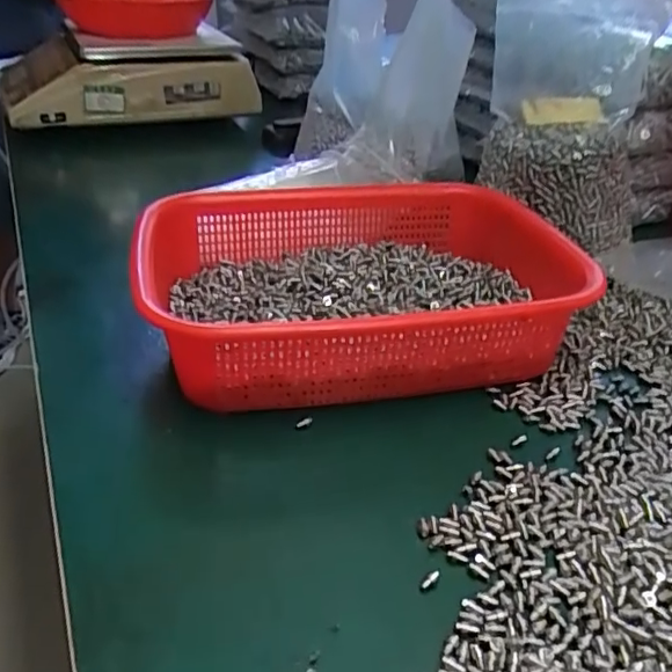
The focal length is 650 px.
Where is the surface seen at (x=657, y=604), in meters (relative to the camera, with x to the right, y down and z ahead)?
(0.139, 0.116, 0.280)

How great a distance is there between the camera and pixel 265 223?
0.524 meters

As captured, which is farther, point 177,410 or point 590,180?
point 590,180

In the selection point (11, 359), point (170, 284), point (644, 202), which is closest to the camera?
point (170, 284)

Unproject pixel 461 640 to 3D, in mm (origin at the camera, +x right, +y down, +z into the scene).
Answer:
(52, 125, 265)

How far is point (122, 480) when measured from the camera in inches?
13.64

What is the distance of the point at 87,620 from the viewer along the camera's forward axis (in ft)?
0.891

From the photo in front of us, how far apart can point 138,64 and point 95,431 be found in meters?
0.674

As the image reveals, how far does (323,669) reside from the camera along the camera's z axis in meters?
0.259

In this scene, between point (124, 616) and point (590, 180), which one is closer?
point (124, 616)

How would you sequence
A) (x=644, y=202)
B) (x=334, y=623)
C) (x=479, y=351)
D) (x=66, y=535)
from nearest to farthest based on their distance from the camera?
1. (x=334, y=623)
2. (x=66, y=535)
3. (x=479, y=351)
4. (x=644, y=202)

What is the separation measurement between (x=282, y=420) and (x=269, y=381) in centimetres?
3.1

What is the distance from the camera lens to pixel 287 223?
52.6 cm

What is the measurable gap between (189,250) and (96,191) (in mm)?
484

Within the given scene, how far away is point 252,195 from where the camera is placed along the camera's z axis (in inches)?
20.34

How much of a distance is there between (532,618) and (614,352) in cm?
23.7

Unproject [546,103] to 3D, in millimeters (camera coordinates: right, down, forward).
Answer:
(180, -199, 556)

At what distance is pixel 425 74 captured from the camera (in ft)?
1.864

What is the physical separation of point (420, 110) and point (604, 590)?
0.453 metres

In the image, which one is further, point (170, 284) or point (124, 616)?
point (170, 284)

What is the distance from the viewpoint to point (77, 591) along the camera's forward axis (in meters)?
0.284

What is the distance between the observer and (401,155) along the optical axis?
0.608 m

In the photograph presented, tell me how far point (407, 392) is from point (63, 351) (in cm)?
23.8
